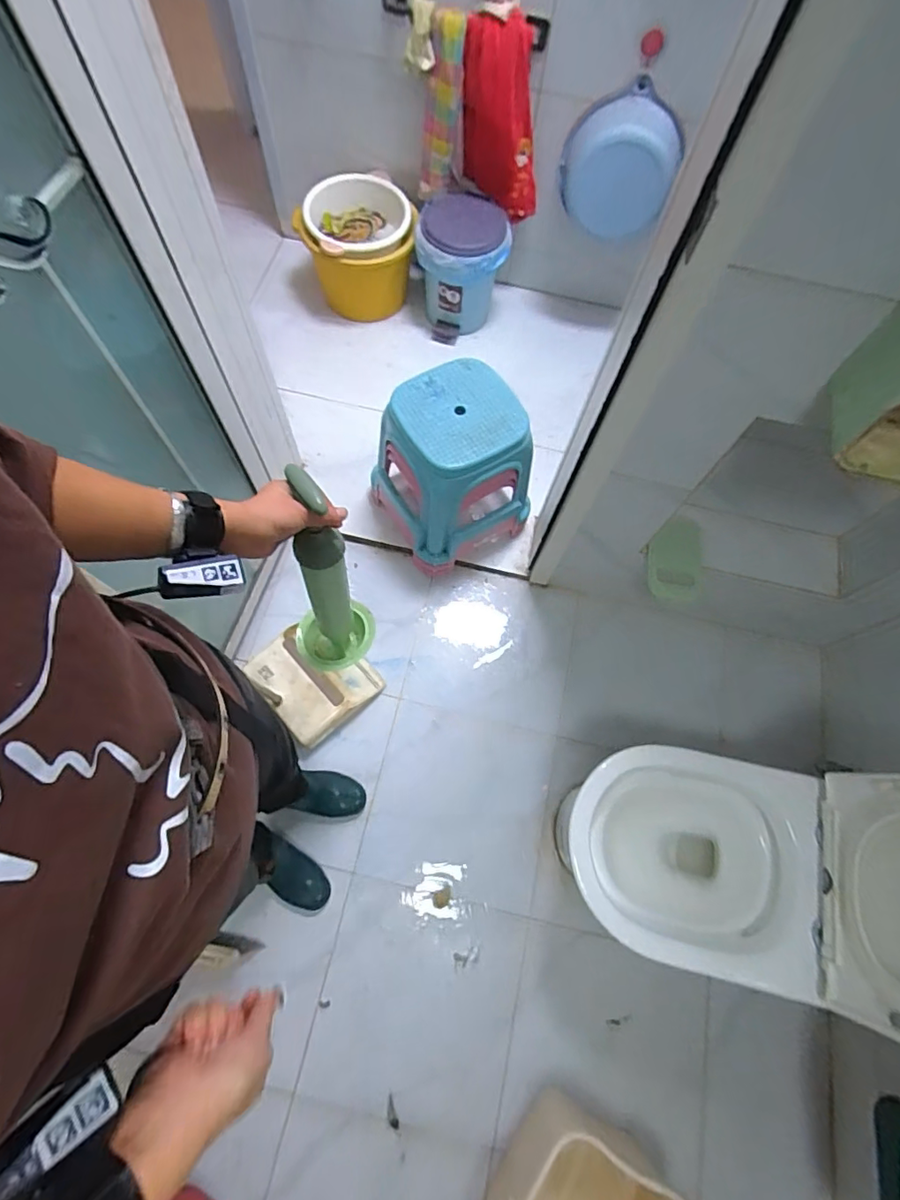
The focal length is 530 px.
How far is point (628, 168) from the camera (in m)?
1.306
